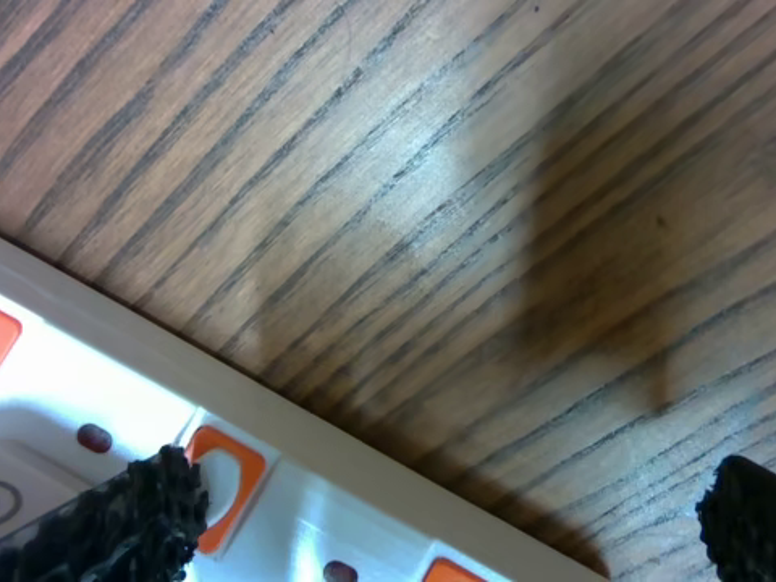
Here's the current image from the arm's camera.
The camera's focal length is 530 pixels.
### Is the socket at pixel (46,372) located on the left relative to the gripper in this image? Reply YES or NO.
YES

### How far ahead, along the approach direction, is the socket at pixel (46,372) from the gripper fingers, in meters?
The approach-axis offset between the TCP and the socket at pixel (46,372) is 0.012 meters.

